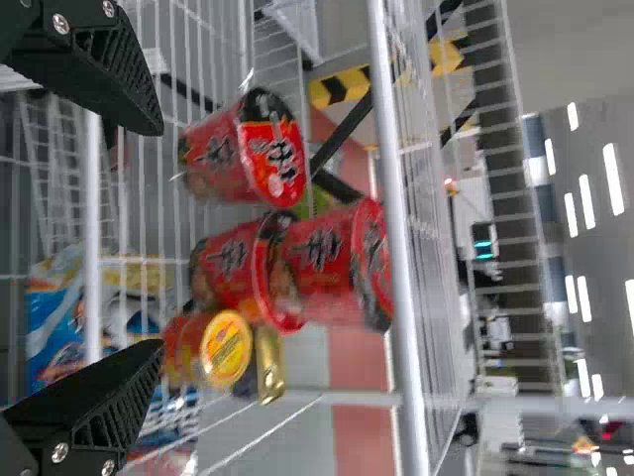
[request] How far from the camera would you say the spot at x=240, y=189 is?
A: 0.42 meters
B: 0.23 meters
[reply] A
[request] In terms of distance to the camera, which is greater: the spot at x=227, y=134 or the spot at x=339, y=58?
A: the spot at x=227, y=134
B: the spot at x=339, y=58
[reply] B
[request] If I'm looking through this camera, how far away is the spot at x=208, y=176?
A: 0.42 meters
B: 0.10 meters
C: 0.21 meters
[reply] A
